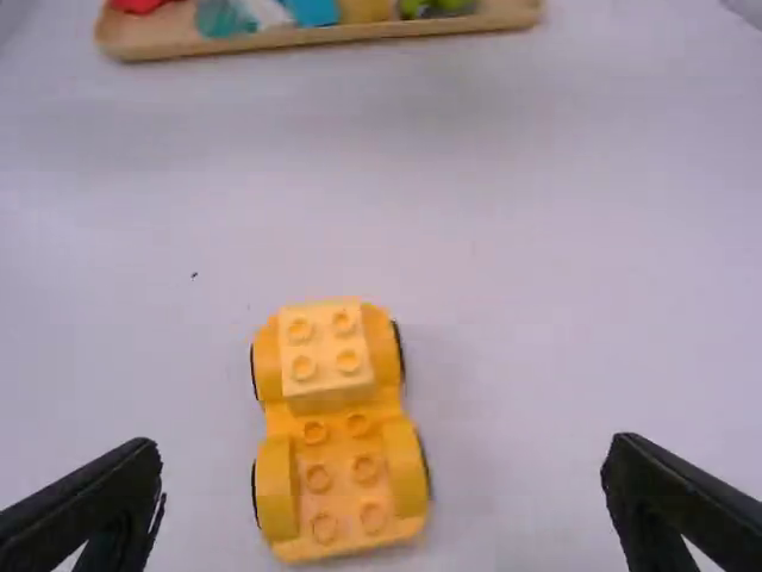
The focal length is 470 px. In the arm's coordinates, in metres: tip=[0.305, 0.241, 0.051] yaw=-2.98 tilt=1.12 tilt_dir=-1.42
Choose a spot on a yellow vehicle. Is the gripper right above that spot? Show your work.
Yellow vehicle: at (339, 466)
Spot straight below the gripper: (384, 536)
Gap right in the image ≈ -0.016 m
Gap up in the image ≈ 0.022 m
Image right, in the arm's axes = (cos(yaw), sin(yaw)) = (cos(-2.98), sin(-2.98)) = (-0.987, -0.161)
Image up, in the arm's axes = (-sin(yaw), cos(yaw)) = (0.161, -0.987)
Move = gap right × image right + gap up × image up = -0.016 × (-0.987, -0.161) + 0.022 × (0.161, -0.987) = (0.019, -0.019) m
Goal = tip + move = (0.305, 0.241) + (0.019, -0.019) = (0.324, 0.222) m
Distance to move = √(0.019² + (-0.019)²) = 0.027 m
Lined up (within 0.02 m)? 0.027 ≥ 0.02, so no
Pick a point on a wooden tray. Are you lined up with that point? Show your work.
Wooden tray: at (299, 39)
Spot straight below the gripper: (384, 536)
Gap right in the image ≈ -0.067 m
Gap up in the image ≈ 0.359 m
Image right, in the arm's axes = (cos(yaw), sin(yaw)) = (cos(-2.98), sin(-2.98)) = (-0.987, -0.161)
Image up, in the arm's axes = (-sin(yaw), cos(yaw)) = (0.161, -0.987)
Move = gap right × image right + gap up × image up = -0.067 × (-0.987, -0.161) + 0.359 × (0.161, -0.987) = (0.124, -0.344) m
Goal = tip + move = (0.305, 0.241) + (0.124, -0.344) = (0.429, -0.103) m
Distance to move = √(0.124² + (-0.344)²) = 0.366 m
Lined up (within 0.02 m)? 0.366 ≥ 0.02, so no
